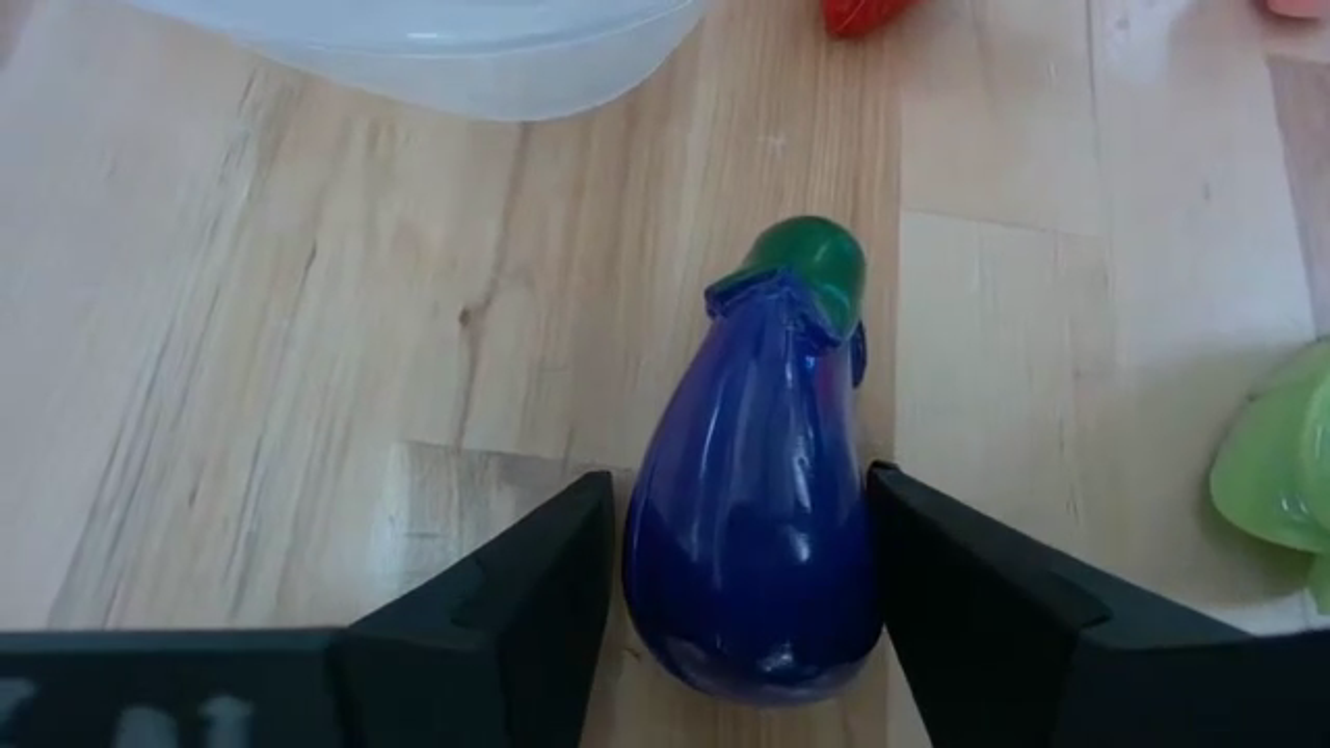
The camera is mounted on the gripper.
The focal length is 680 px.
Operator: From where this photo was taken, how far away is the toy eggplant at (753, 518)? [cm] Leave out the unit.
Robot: 8.5
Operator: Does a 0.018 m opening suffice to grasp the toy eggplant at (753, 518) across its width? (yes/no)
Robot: no
